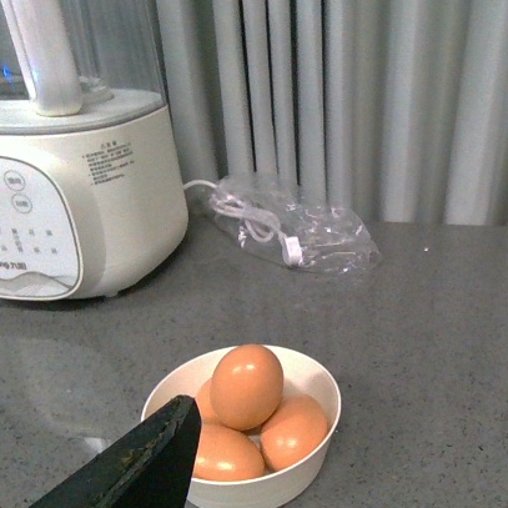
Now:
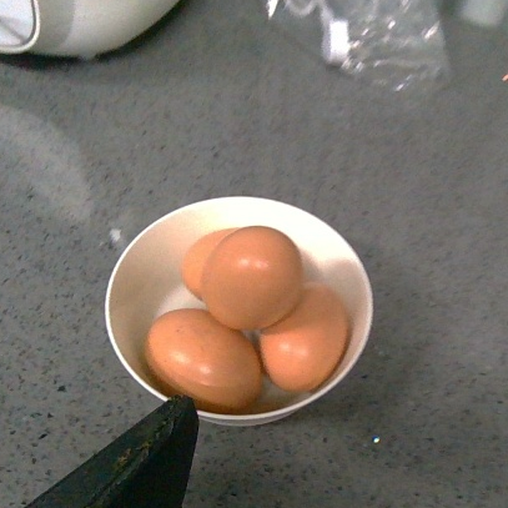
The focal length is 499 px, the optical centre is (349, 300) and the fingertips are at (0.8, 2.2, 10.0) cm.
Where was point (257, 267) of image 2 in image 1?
[247, 369]
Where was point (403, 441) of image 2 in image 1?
[393, 506]
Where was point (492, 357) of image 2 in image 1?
[455, 432]
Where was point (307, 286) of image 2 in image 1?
[290, 395]
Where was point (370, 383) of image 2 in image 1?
[357, 469]
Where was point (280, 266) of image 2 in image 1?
[263, 367]
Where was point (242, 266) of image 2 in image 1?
[236, 372]
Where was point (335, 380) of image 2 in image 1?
[318, 446]
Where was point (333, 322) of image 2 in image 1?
[314, 414]
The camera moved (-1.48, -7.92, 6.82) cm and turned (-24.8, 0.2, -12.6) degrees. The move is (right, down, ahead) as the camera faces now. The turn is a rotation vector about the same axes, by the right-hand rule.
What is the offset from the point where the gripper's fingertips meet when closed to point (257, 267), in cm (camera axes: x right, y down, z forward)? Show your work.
Match in image 1: (247, 369)
Lens distortion: small
Corrected for the turn = (247, 369) rotated by (24.8, -0.2, 12.6) degrees = (252, 124)
Disparity in y = 124 − 267 = -143 px
Pixels from centre = 124 − 300 = -176 px
Depth = (focal length × move down − pixels from centre × move ahead) ÷ disparity = (499 × (-7.92) − (-176) × 6.82) ÷ (-143) = (-3952.08 − (-1200.32)) ÷ (-143) = -2751.76 ÷ (-143) = 19.2 cm
Right of the camera = (x − centre x) × depth ÷ focal length = (257 − 349) × 19.2 ÷ 499 = -3.5 cm
Down from the camera = (y − centre y) × depth ÷ focal length = (267 − 300) × 19.2 ÷ 499 = -1.3 cm
From the fingertips = (right, down, depth) − fingertips = (-3.5, -1.3, 19.2) − (0.8, 2.2, 10.0) = (-4.3, -3.5, 9.2) cm
Between the fingers? no
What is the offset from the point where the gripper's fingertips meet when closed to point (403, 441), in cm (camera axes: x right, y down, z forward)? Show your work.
Match in image 1: (393, 506)
Lens distortion: small
Corrected for the turn = (393, 506) rotated by (24.8, -0.2, 12.6) degrees = (368, 285)
Disparity in y = 285 − 441 = -156 px
Pixels from centre = 285 − 300 = -15 px
Depth = (focal length × move down − pixels from centre × move ahead) ÷ disparity = (499 × (-7.92) − (-15) × 6.82) ÷ (-156) = (-3952.08 − (-102.3)) ÷ (-156) = -3849.78 ÷ (-156) = 24.7 cm
Right of the camera = (x − centre x) × depth ÷ focal length = (403 − 349) × 24.7 ÷ 499 = 2.7 cm
Down from the camera = (y − centre y) × depth ÷ focal length = (441 − 300) × 24.7 ÷ 499 = 7.0 cm
From the fingertips = (right, down, depth) − fingertips = (2.7, 7.0, 24.7) − (0.8, 2.2, 10.0) = (1.9, 4.8, 14.7) cm
Between the fingers? no
